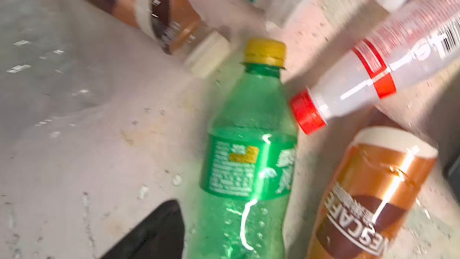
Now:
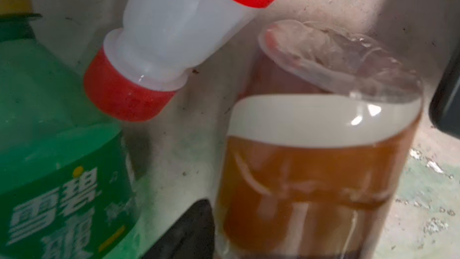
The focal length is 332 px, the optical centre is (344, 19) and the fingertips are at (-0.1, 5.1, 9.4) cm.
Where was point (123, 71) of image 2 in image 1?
[315, 105]
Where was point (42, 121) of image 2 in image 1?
[285, 116]
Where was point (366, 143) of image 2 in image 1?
[423, 156]
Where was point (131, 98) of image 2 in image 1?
[311, 119]
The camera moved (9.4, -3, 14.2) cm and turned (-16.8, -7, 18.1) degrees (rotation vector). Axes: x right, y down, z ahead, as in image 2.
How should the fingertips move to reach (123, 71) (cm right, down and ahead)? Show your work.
In image 1: (315, 105)
Lens distortion: small
With the camera's turn undone = (315, 105) rotated by (16.8, 7, -18.1) degrees = (368, 6)
Shift in x = 368 - 123 = 245 px
Pixels from centre = 368 - 344 = 24 px
Depth = (focal length * move right - pixels from centre * move ahead) / shift = (332 * 9.4 - 24 * 14.2) / 245 = (3120.8 - 340.8) / 245 = 2780 / 245 = 11.3 cm
Right of the camera: about -7.5 cm
Down from the camera: about 1.6 cm
From the fingertips = (right, down, depth) - fingertips = (-7.5, 1.6, 11.3) - (-0.1, 5.1, 9.4) = (-7.4, -3.5, 1.9) cm
Would the fingertips close on that exact spot? no
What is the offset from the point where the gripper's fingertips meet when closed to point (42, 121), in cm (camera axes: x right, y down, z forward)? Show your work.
In image 1: (285, 116)
Lens distortion: small
With the camera's turn undone = (285, 116) rotated by (16.8, 7, -18.1) degrees = (344, 23)
Shift in x = 344 - 42 = 302 px
Pixels from centre = 344 - 344 = 0 px
Depth = (focal length * move right - pixels from centre * move ahead) / shift = (332 * 9.4 - 0 * 14.2) / 302 = (3120.8 - 0) / 302 = 3120.8 / 302 = 10.3 cm
Right of the camera: about -9.4 cm
Down from the camera: about 2.9 cm
From the fingertips = (right, down, depth) - fingertips = (-9.4, 2.9, 10.3) - (-0.1, 5.1, 9.4) = (-9.3, -2.2, 0.9) cm
Would the fingertips close on that exact spot? no
